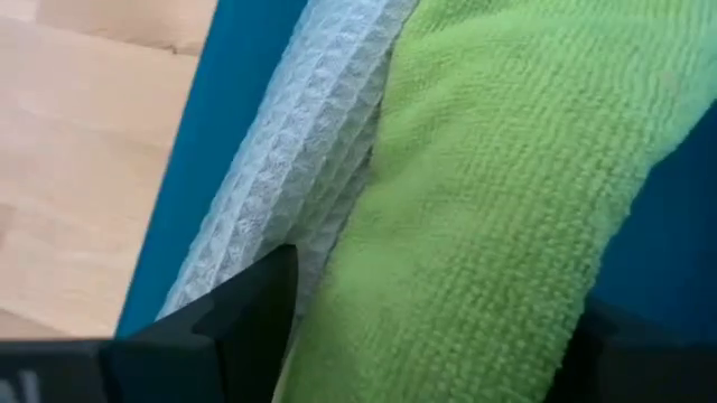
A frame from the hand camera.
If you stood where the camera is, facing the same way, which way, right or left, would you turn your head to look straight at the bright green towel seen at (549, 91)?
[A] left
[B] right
[B] right

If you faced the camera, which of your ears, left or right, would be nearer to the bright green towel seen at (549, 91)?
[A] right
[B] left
[B] left

